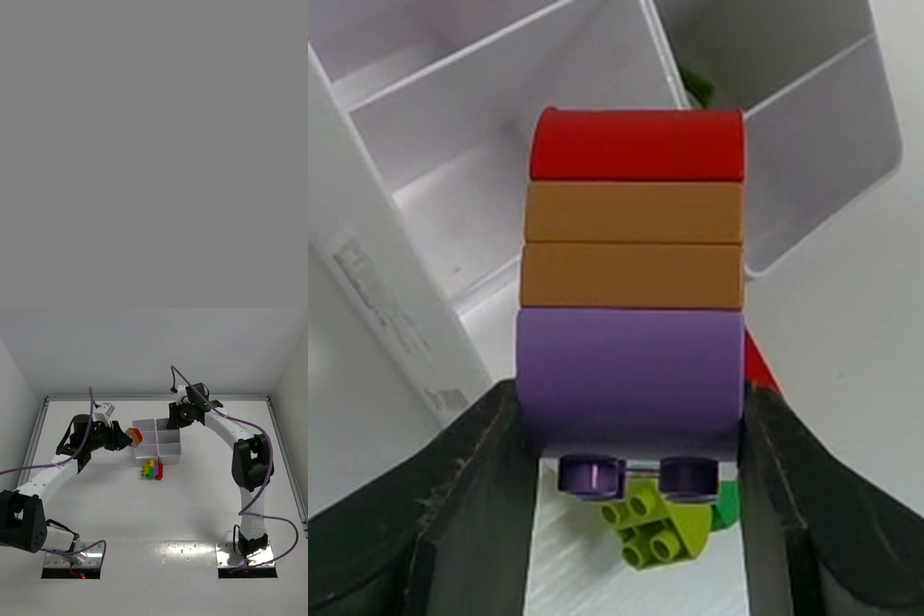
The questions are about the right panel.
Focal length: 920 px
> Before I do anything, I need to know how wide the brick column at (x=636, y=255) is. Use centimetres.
3.1
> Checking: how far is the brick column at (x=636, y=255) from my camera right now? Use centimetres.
12.9
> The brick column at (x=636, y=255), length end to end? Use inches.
2.0
